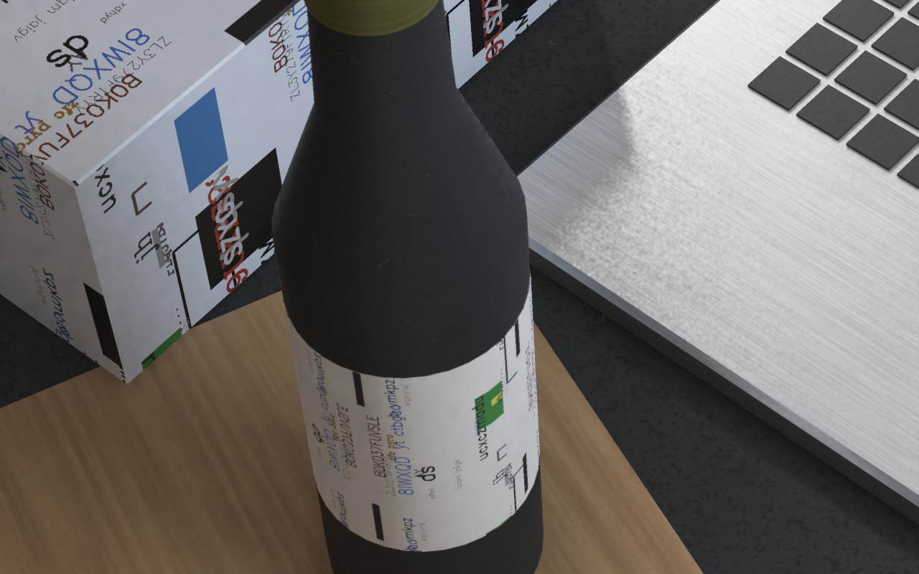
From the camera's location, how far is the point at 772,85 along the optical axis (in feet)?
2.550

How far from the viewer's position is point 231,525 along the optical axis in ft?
2.302

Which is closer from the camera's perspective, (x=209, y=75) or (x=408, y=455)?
(x=408, y=455)

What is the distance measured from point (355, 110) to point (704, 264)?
0.727 ft

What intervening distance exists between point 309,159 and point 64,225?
147 mm

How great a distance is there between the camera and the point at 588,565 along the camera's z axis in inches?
27.05

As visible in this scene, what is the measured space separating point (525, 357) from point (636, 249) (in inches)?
5.37

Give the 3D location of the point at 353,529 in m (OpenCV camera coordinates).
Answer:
(-0.027, 0.063, 0.649)

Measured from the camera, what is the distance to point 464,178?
1.834ft

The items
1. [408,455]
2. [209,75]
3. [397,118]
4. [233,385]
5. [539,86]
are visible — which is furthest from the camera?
[539,86]

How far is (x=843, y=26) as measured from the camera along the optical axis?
791 mm

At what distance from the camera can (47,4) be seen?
707mm

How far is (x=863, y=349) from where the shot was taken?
2.340ft

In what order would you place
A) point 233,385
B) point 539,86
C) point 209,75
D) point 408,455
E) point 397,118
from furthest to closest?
point 539,86
point 233,385
point 209,75
point 408,455
point 397,118

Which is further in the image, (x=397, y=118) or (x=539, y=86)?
(x=539, y=86)

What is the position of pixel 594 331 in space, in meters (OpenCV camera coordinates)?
(0.040, 0.013, 0.738)

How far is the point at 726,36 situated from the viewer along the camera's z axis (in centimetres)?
79.3

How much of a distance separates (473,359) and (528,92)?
225 mm

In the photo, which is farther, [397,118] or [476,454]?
[476,454]

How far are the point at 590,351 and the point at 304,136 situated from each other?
7.52 inches

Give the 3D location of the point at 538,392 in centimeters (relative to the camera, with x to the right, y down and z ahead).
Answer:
(2.3, 3.1, 72.4)

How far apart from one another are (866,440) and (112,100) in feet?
0.746

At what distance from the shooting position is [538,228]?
29.44 inches
